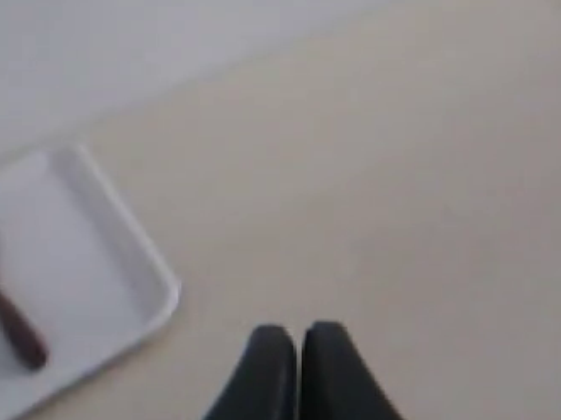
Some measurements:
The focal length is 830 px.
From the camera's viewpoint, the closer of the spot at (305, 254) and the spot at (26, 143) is the spot at (305, 254).
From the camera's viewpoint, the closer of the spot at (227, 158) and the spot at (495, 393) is the spot at (495, 393).
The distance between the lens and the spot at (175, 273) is 519 mm.
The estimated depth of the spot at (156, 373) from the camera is 459 mm.
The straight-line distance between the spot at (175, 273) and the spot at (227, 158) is 116 mm.
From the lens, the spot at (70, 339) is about 502 mm away.
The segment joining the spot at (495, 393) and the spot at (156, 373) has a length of 181 mm.
